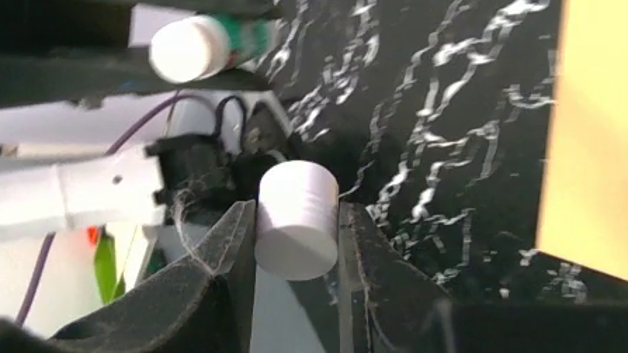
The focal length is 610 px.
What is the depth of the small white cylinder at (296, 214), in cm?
14.9
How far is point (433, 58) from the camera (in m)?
0.475
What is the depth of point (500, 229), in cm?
42.4
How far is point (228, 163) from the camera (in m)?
0.587
